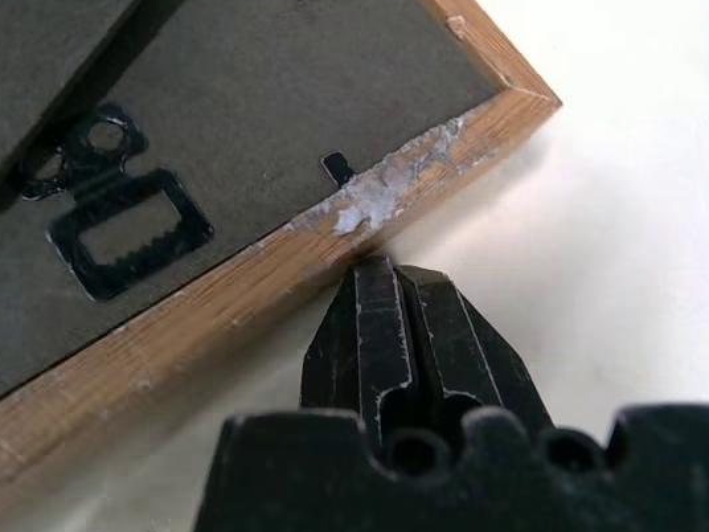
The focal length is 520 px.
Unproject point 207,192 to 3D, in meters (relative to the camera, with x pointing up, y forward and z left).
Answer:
(0.013, 0.094, 0.027)

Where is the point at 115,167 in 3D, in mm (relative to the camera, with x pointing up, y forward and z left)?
(18, 93, 43)

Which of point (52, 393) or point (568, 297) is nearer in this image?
point (52, 393)

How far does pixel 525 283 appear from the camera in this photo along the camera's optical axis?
11.1 cm

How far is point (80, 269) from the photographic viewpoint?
85mm

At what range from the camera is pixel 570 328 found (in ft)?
0.364

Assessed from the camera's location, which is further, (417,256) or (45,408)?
(417,256)

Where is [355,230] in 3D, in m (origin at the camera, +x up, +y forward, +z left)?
(0.006, 0.096, 0.000)

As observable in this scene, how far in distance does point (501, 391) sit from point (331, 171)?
0.053 m

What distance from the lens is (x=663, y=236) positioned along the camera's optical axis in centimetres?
12.6

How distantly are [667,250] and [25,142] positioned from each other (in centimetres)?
13.8

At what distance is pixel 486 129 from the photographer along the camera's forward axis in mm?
111

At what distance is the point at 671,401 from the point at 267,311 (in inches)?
3.47

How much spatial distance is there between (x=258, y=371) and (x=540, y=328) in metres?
0.059

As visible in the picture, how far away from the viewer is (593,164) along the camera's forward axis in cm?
12.5

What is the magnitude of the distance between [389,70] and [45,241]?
0.075 meters

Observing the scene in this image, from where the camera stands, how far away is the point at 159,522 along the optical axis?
8.8 cm

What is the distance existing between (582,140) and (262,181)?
0.258 ft

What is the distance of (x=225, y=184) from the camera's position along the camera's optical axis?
3.74 inches

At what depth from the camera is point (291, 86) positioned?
10.6 centimetres
